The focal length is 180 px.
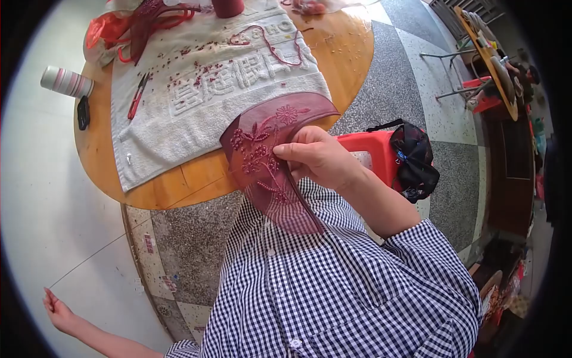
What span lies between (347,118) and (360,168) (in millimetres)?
912

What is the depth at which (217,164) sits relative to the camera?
27.9 cm

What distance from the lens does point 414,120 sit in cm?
99.5

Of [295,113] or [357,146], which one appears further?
[357,146]

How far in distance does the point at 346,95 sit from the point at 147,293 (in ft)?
5.62

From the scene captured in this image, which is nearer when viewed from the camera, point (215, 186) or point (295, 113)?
point (295, 113)

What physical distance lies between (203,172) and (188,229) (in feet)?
2.93

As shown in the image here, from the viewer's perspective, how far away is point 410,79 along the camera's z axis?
98.5 centimetres

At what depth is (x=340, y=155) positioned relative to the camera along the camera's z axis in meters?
0.20

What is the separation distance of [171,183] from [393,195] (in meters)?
0.36

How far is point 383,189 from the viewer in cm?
22.7

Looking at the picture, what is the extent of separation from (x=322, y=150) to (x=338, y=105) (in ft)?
0.44

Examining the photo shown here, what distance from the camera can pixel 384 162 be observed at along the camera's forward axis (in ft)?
1.85

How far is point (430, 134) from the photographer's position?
1009mm

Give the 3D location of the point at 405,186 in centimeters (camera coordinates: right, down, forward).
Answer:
(41.9, 2.0, 50.5)

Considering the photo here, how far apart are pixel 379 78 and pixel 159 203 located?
4.479 feet

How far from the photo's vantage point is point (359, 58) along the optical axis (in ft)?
0.90

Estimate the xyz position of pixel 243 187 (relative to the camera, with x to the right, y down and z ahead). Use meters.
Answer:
(-0.046, 0.008, 0.231)

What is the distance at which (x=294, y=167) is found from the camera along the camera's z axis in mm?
246

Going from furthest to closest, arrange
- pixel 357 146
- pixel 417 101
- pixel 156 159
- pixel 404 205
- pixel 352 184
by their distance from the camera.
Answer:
pixel 417 101, pixel 357 146, pixel 156 159, pixel 404 205, pixel 352 184

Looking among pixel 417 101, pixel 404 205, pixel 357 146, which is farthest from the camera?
pixel 417 101

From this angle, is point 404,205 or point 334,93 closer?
point 404,205

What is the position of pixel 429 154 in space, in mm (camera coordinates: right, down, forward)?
(506, -88, 460)
